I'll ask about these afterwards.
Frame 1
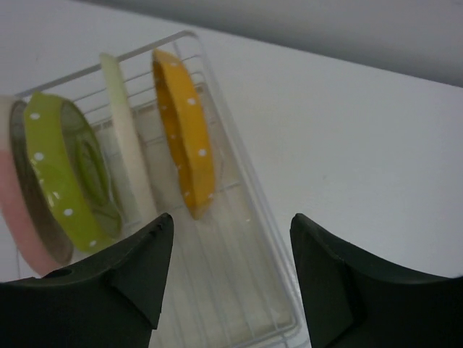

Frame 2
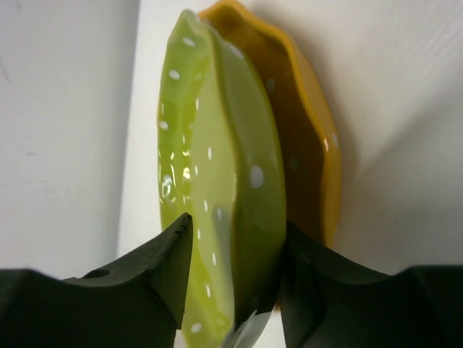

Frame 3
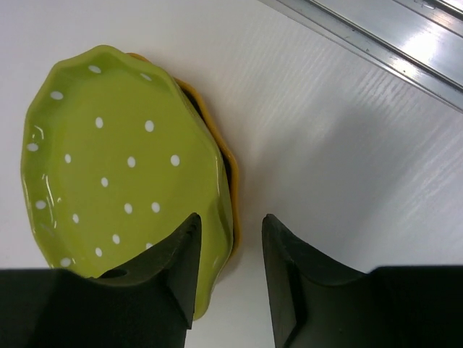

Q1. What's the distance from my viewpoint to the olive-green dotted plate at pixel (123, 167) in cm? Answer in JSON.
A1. {"answer_cm": 19.2}

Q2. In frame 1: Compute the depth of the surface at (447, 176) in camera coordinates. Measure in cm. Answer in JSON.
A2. {"answer_cm": 40.2}

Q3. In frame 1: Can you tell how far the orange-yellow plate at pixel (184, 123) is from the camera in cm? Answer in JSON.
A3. {"answer_cm": 24.4}

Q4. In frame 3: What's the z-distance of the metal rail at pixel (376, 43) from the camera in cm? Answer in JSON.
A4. {"answer_cm": 15.5}

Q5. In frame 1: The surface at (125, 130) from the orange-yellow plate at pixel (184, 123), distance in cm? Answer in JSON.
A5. {"answer_cm": 4.9}

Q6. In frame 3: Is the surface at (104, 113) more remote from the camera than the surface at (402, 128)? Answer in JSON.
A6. {"answer": true}

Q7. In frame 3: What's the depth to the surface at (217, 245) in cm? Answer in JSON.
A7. {"answer_cm": 16.9}

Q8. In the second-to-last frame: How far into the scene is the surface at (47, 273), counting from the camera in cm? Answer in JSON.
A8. {"answer_cm": 74.9}

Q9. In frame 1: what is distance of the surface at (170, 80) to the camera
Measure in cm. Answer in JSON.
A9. {"answer_cm": 25.3}

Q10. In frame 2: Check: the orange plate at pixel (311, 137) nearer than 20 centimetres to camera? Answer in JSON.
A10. {"answer": true}

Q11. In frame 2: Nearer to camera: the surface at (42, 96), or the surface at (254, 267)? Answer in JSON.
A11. {"answer": "surface at (254, 267)"}

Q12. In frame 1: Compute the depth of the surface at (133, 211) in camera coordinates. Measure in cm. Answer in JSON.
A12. {"answer_cm": 41.9}

